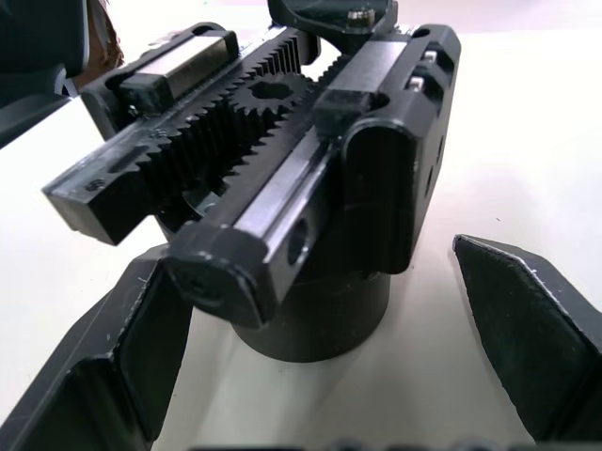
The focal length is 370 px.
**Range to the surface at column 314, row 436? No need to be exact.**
81 millimeters.

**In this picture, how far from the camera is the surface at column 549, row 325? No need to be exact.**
64 millimeters.

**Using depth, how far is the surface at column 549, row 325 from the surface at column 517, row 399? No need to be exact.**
20 millimeters.

